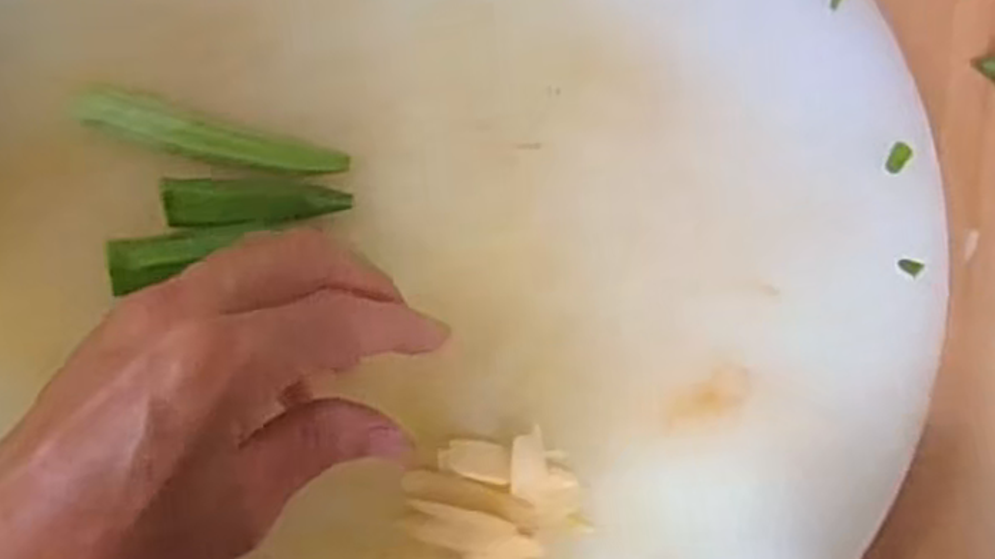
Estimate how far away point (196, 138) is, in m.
0.36
